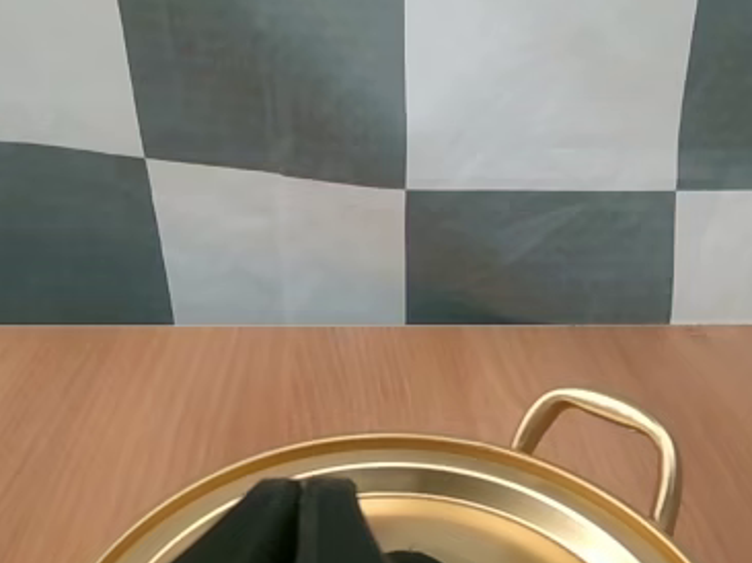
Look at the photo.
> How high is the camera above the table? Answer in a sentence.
It's 23.3 cm up.
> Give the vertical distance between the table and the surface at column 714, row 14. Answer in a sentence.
Its height is 16.7 cm.
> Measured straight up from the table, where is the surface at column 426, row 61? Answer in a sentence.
Its height is 14.3 cm.
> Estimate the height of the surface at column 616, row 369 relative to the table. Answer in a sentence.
It's 0.0 cm up.
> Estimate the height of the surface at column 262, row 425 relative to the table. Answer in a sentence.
It's 0.0 cm up.
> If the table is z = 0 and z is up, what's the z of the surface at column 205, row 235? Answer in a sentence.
Its height is 3.8 cm.
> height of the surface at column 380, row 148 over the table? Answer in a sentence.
Its height is 9.7 cm.
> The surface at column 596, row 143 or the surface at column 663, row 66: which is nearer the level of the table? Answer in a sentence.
The surface at column 596, row 143 is lower.
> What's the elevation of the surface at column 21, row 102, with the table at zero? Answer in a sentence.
Its height is 11.3 cm.
